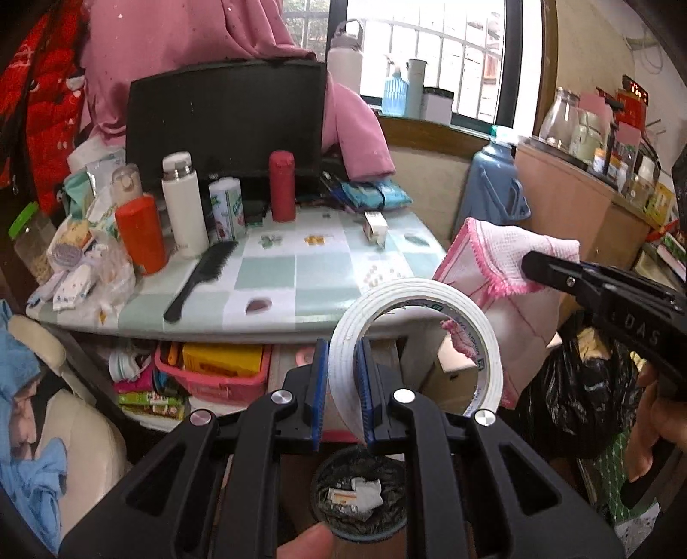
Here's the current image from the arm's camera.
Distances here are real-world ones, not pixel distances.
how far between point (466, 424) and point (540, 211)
79.9 centimeters
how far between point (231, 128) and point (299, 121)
15.8 centimeters
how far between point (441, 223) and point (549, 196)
39.5 centimeters
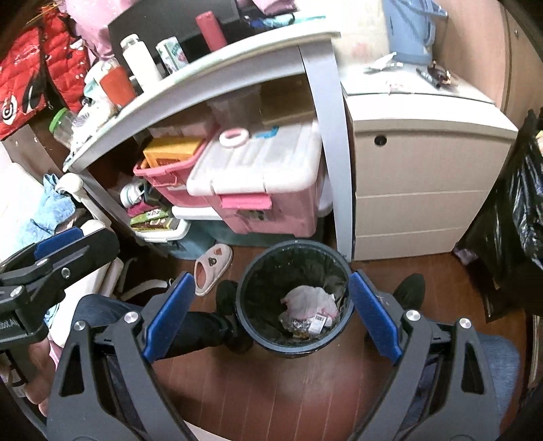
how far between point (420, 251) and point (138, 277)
133.4 centimeters
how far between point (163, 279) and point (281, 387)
75.7 centimeters
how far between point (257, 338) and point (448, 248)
70.2 centimeters
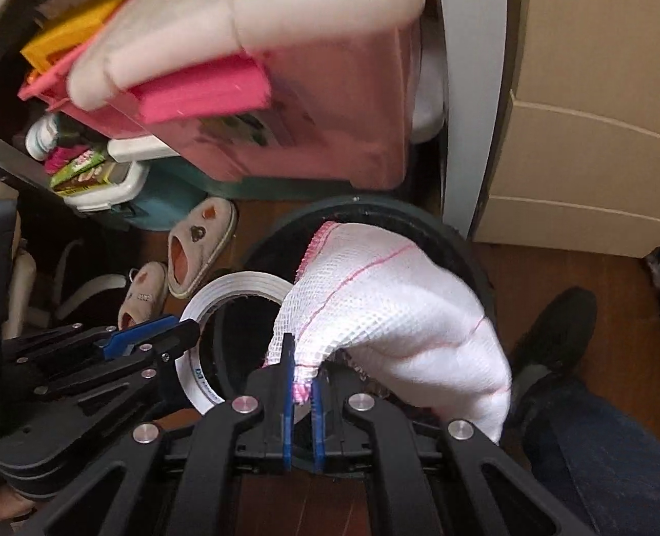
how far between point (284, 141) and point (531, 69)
20.9 centimeters
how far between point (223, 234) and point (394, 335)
65.6 centimeters
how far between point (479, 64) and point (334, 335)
24.1 centimeters
